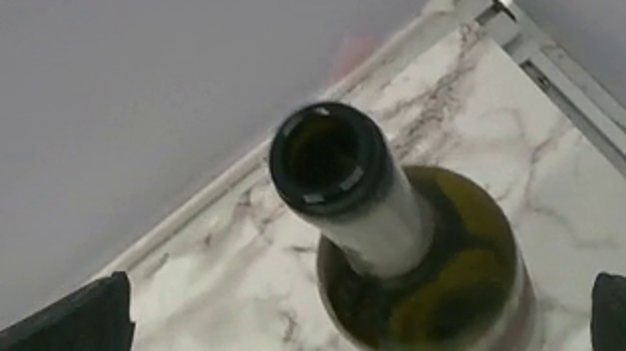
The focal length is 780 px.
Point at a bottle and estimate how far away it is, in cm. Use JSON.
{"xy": [419, 268], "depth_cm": 24.3}
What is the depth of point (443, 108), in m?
0.505
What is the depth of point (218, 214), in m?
0.517
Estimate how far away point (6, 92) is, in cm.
37.7
